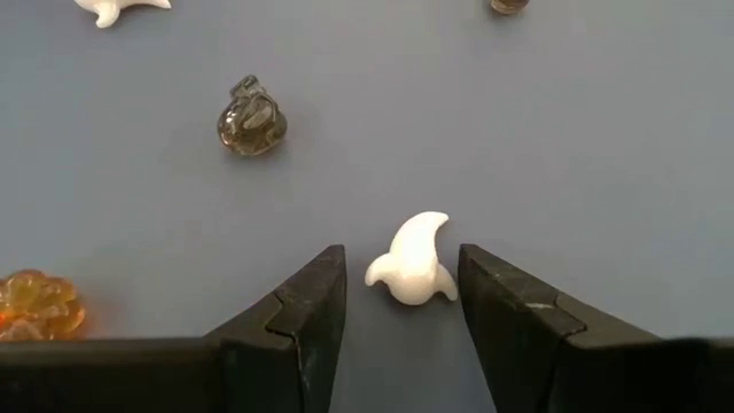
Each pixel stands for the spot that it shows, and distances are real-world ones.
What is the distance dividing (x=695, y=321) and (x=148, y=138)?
0.175 metres

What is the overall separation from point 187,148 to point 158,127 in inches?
0.52

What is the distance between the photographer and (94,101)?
12.5 cm

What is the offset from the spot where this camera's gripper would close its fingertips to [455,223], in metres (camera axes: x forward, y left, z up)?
(0.006, -0.017, 0.014)

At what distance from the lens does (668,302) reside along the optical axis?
109 mm

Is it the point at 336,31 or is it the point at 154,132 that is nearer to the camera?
the point at 154,132

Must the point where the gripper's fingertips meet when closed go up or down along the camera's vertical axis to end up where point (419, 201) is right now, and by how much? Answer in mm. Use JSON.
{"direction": "up", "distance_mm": 20}

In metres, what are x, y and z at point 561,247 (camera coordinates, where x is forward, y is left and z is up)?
(0.114, -0.060, -0.012)

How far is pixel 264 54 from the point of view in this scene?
138mm

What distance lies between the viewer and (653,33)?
15.6cm

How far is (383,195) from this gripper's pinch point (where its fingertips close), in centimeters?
2.4

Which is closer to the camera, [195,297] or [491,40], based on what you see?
[195,297]

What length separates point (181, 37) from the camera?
0.139 metres

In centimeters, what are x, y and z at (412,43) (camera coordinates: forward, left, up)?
(14.5, -1.8, 6.4)

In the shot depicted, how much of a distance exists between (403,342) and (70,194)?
0.350 ft

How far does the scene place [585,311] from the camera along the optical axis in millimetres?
66

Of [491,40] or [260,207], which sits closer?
[260,207]

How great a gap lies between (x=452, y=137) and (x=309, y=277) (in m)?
0.072

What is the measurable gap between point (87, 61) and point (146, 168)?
0.171 ft

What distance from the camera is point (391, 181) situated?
0.392ft

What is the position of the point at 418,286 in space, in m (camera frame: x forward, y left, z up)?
(0.101, -0.014, -0.021)

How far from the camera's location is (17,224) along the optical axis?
10.6 cm

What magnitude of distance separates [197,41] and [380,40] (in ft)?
0.224

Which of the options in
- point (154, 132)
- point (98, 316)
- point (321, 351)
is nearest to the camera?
point (321, 351)

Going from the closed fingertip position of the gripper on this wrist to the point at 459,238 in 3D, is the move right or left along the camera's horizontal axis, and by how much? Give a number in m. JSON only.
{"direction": "right", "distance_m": 0.018}

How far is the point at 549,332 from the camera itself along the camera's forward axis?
0.202ft

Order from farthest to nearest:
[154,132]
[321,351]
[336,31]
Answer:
[336,31]
[154,132]
[321,351]
